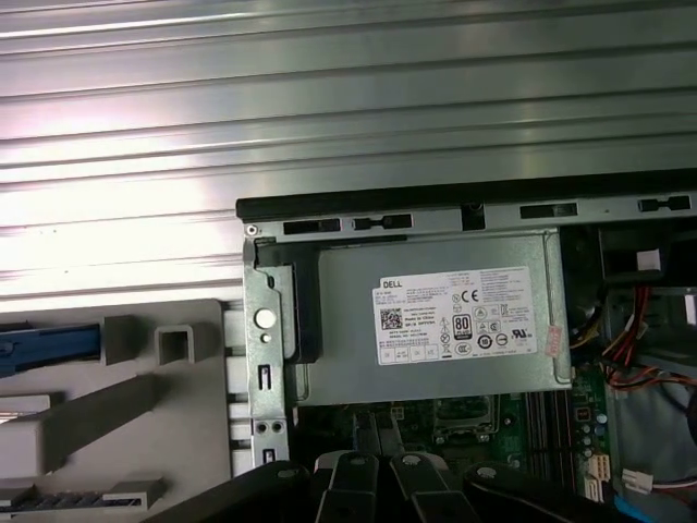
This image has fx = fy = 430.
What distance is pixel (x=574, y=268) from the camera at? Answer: Around 0.354 meters.
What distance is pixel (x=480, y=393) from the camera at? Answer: Around 0.208 meters.
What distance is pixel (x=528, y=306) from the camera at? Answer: Around 0.209 meters.
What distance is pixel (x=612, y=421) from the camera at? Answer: Around 0.348 meters.
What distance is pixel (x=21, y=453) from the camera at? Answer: Around 0.225 meters.
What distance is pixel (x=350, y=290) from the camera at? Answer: Around 0.212 meters.
